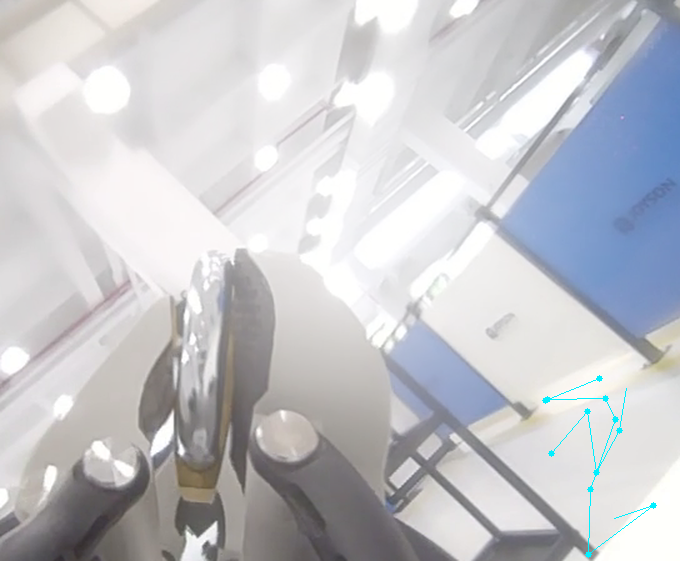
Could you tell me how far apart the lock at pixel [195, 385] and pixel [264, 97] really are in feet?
12.5 ft
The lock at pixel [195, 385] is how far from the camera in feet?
0.3 ft
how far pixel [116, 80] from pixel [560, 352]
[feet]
9.8 ft
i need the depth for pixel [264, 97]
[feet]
12.2 ft
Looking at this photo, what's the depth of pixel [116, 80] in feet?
8.6 ft
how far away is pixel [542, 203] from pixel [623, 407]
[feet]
3.7 ft
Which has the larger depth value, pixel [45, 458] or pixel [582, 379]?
Pixel [582, 379]
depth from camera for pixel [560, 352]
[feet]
12.9 ft
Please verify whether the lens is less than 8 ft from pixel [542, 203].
No
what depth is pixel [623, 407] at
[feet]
10.9 ft
